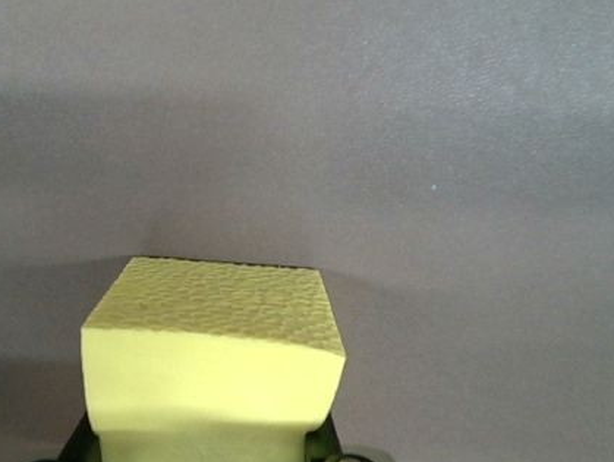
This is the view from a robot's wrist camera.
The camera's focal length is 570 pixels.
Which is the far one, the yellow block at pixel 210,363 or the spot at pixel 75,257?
The spot at pixel 75,257.

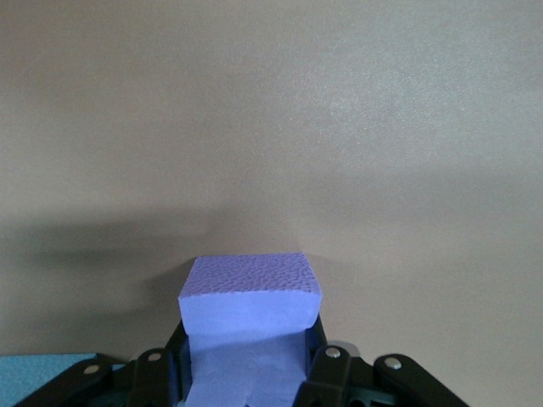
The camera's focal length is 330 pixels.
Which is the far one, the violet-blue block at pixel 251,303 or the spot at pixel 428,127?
The spot at pixel 428,127.

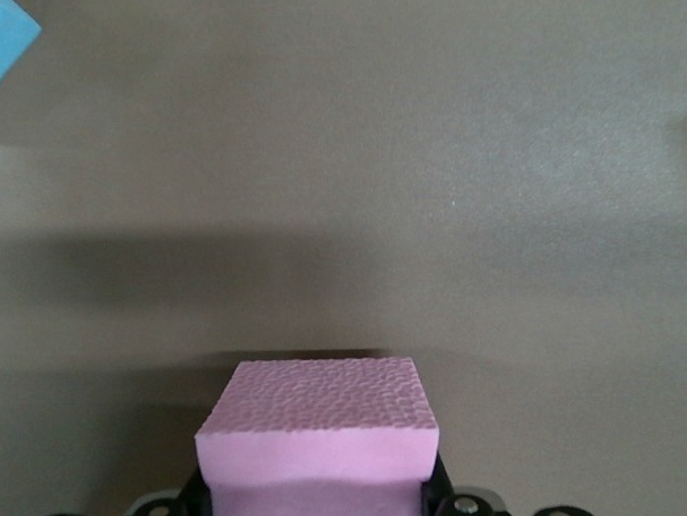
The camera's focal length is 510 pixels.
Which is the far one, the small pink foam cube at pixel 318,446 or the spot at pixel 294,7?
The spot at pixel 294,7.

